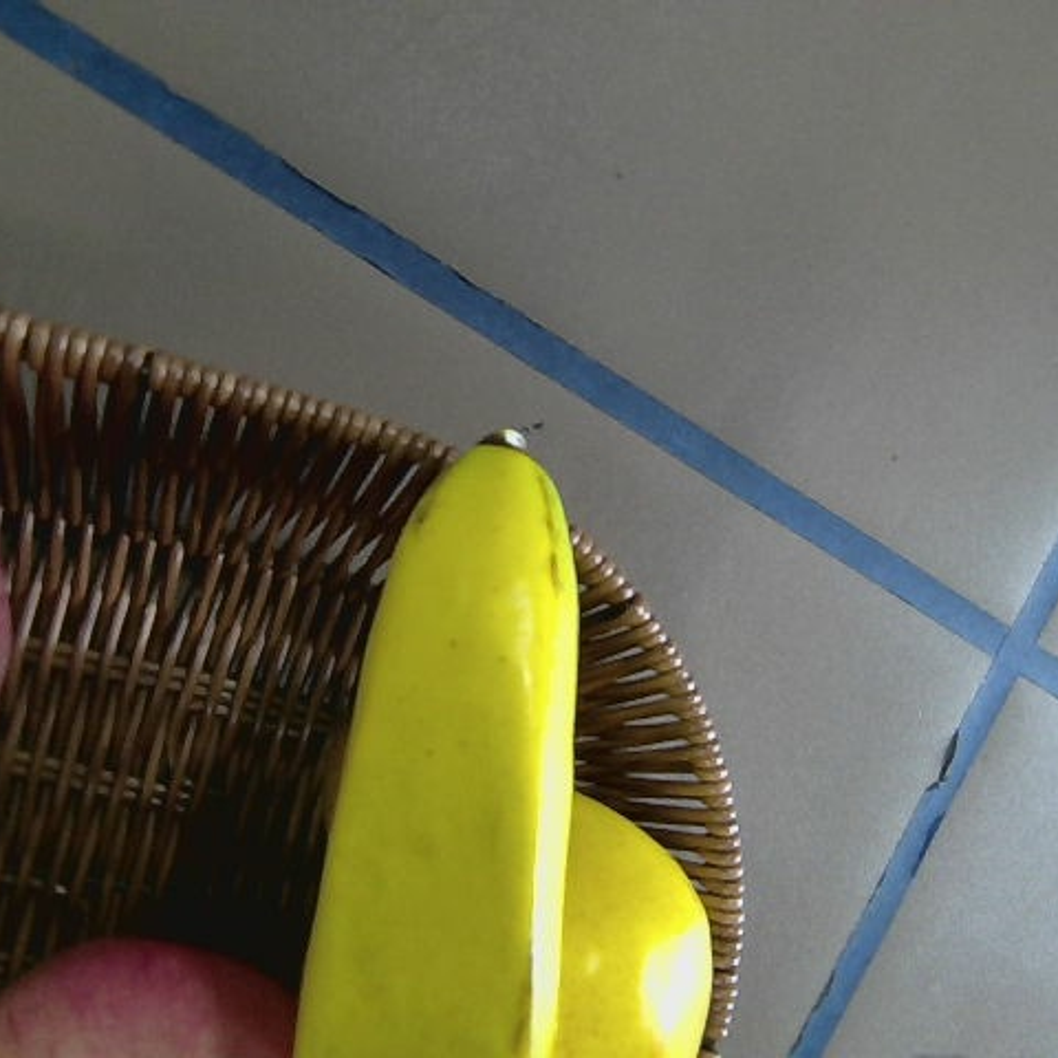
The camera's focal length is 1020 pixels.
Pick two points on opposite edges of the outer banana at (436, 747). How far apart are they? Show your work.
Physical size ≈ 3.6 cm
Endpoints: (350, 742), (572, 757)
Size in pixels = √((572 − 350)² + (757 − 742)²) = 223 px
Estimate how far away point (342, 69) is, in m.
0.23
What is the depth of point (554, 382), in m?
0.25
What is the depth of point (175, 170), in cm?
22.4
